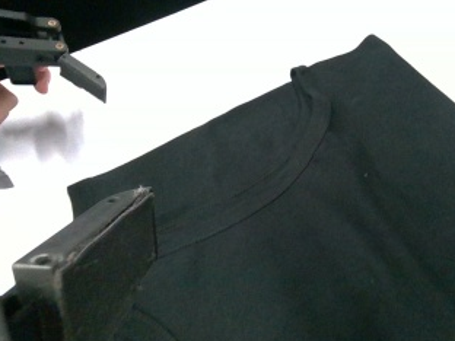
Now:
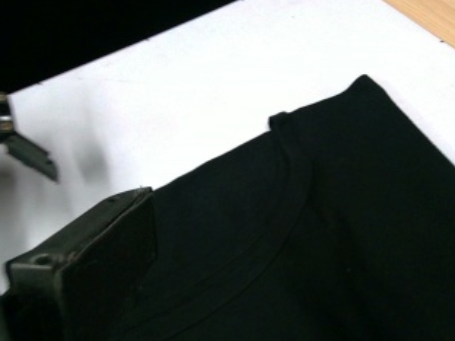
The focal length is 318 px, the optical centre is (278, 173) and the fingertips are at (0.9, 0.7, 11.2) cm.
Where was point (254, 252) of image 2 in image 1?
[284, 170]
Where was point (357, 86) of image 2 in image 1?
[366, 44]
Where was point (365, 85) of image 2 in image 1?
[373, 42]
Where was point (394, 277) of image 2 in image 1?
[405, 182]
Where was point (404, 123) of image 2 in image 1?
[410, 72]
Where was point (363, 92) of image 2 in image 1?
[372, 48]
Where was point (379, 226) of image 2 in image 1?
[391, 146]
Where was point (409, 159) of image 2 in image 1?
[414, 98]
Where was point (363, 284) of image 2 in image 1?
[379, 187]
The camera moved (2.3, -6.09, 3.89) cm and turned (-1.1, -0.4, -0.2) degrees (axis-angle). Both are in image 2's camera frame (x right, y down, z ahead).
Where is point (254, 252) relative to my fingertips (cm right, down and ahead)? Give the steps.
Match in image 1: (284, 170)
Lens distortion: small
With the camera's turn undone = (284, 170) rotated by (1.1, 0.4, 0.2) degrees = (286, 164)
Shift in y = 164 - 252 = -88 px
Pixels from centre = 164 - 173 = -9 px
Depth = (focal length × move down - pixels from centre × move ahead) / shift = (318 × (-6.09) - (-9) × 3.89) / (-88) = (-1936.62 - (-35.01)) / (-88) = -1901.61 / (-88) = 21.6 cm
Right of the camera = (x - centre x) × depth / focal length = (254 - 278) × 21.6 / 318 = -1.6 cm
Down from the camera = (y - centre y) × depth / focal length = (252 - 173) × 21.6 / 318 = 5.4 cm
Offset = (right, down, depth) - fingertips = (-1.6, 5.4, 21.6) - (0.9, 0.7, 11.2) = (-2.5, 4.7, 10.4) cm
Is that point where the fingertips would close? no
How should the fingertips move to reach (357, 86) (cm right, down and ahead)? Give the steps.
Match in image 1: (366, 44)
Lens distortion: small
With the camera's turn undone = (366, 44) rotated by (1.1, 0.4, 0.2) degrees = (370, 37)
Shift in y = 37 - 86 = -49 px
Pixels from centre = 37 - 173 = -136 px
Depth = (focal length × move down - pixels from centre × move ahead) / shift = (318 × (-6.09) - (-136) × 3.89) / (-49) = (-1936.62 - (-529.04)) / (-49) = -1407.58 / (-49) = 28.7 cm
Right of the camera = (x - centre x) × depth / focal length = (357 - 278) × 28.7 / 318 = 7.1 cm
Down from the camera = (y - centre y) × depth / focal length = (86 - 173) × 28.7 / 318 = -7.9 cm
Offset = (right, down, depth) - fingertips = (7.1, -7.9, 28.7) - (0.9, 0.7, 11.2) = (6.2, -8.6, 17.5) cm
Is that point where the fingertips would close? no
